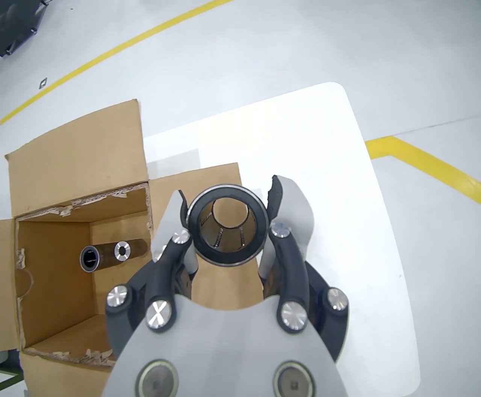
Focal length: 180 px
Suppose the metal cylinder at pixel [99, 256] gets bumped leftward in the photo. Does that move it toward the centre? no
When adding a border on one side to centre the metal cylinder at pixel [99, 256], which side is left without a border, right or left? right
Would pulling the box at pixel [80, 186] to the right bring it closer to the centre of the photo? yes
To push the box at pixel [80, 186] out of the shot without it ever being centred, should the camera turn left or right? right
